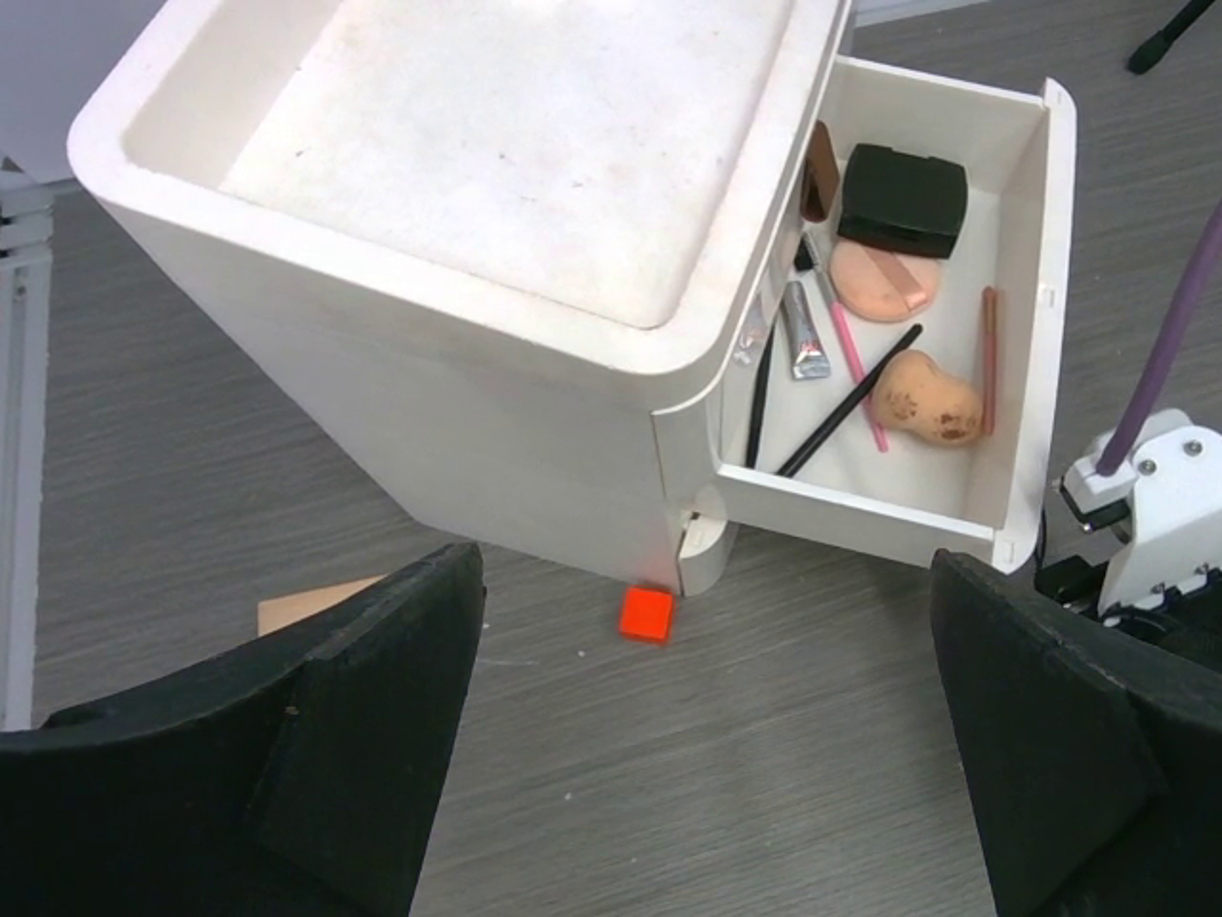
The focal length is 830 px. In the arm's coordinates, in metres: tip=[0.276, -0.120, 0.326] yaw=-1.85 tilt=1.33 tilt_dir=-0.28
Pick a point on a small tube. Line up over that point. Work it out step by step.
Small tube: at (810, 363)
Where the gripper would land: (708, 760)
Offset right in the picture ~ 0.052 m
Offset up in the picture ~ 0.179 m
Picture right, in the arm's axes = (cos(yaw), sin(yaw)) = (cos(-1.85), sin(-1.85)) = (-0.276, -0.961)
Picture up, in the arm's axes = (-sin(yaw), cos(yaw)) = (0.961, -0.276)
Move = offset right * picture right + offset up * picture up = 0.052 * (-0.276, -0.961) + 0.179 * (0.961, -0.276) = (0.158, -0.099) m
New position = tip + move = (0.276, -0.120) + (0.158, -0.099) = (0.434, -0.219) m
Length of the move = sqrt(0.158**2 + (-0.099)**2) = 0.186 m
Lined up before the move (within 0.02 m)? 0.186 >= 0.02, so no
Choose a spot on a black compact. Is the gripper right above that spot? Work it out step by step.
Black compact: at (905, 191)
Where the gripper would land: (708, 760)
Offset right in the picture ~ 0.105 m
Offset up in the picture ~ 0.270 m
Picture right, in the arm's axes = (cos(yaw), sin(yaw)) = (cos(-1.85), sin(-1.85)) = (-0.276, -0.961)
Picture up, in the arm's axes = (-sin(yaw), cos(yaw)) = (0.961, -0.276)
Move = offset right * picture right + offset up * picture up = 0.105 * (-0.276, -0.961) + 0.270 * (0.961, -0.276) = (0.230, -0.175) m
New position = tip + move = (0.276, -0.120) + (0.230, -0.175) = (0.506, -0.295) m
Length of the move = sqrt(0.230**2 + (-0.175)**2) = 0.289 m
Lined up (within 0.02 m)? 0.289 >= 0.02, so no
